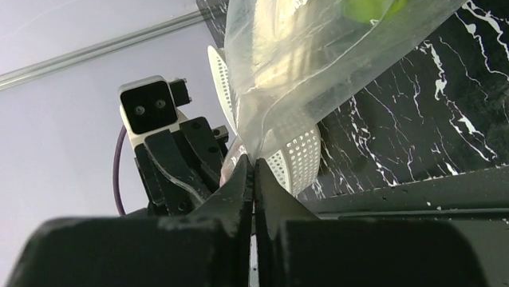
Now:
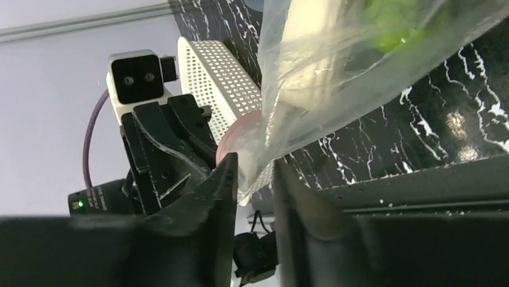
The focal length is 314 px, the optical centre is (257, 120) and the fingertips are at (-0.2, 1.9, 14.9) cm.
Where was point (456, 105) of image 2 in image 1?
[501, 99]
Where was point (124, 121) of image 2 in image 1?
[137, 153]
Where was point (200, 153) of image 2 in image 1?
[210, 185]
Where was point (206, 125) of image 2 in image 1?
[220, 148]
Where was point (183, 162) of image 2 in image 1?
[192, 195]
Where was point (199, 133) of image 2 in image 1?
[211, 160]
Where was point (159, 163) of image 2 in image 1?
[174, 194]
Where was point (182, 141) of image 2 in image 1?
[192, 172]
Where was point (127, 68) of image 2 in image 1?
[136, 97]
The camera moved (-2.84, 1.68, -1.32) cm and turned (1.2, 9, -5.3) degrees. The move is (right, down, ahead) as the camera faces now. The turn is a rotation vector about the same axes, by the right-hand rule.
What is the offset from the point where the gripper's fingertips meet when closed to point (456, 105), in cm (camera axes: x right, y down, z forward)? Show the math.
Same point in image 1: (501, 99)
Lens distortion: small
Without the rotation = (501, 99) rotated by (-1.2, -9, 5.3) degrees = (430, 126)
Parallax in x = 430 - 456 = -26 px
Pixels from centre = 430 - 257 = 173 px
Depth = (focal length × move right - pixels from centre × move ahead) / parallax = (314 × (-2.84) - 173 × (-1.32)) / (-26) = (-891.76 - (-228.36)) / (-26) = -663.4 / (-26) = 25.5 cm
Right of the camera ≈ 16.4 cm
Down from the camera ≈ -1.2 cm
Offset = (right, down, depth) - fingertips = (16.4, -1.2, 25.5) - (-0.2, 1.9, 14.9) = (16.6, -3.1, 10.6) cm
Between the fingers? no
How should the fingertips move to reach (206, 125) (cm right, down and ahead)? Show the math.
Same point in image 1: (220, 148)
Lens distortion: small
Without the rotation = (220, 148) rotated by (-1.2, -9, 5.3) degrees = (166, 150)
Parallax in x = 166 - 206 = -40 px
Pixels from centre = 166 - 257 = -91 px
Depth = (focal length × move right - pixels from centre × move ahead) / parallax = (314 × (-2.84) - (-91) × (-1.32)) / (-40) = (-891.76 - 120.12) / (-40) = -1011.88 / (-40) = 25.3 cm
Right of the camera = (x - centre x) × depth / focal length = (206 - 257) × 25.3 / 314 = -4.1 cm
Down from the camera = (y - centre y) × depth / focal length = (125 - 120) × 25.3 / 314 = 0.4 cm
Offset = (right, down, depth) - fingertips = (-4.1, 0.4, 25.3) - (-0.2, 1.9, 14.9) = (-3.9, -1.5, 10.4) cm
Between the fingers? no
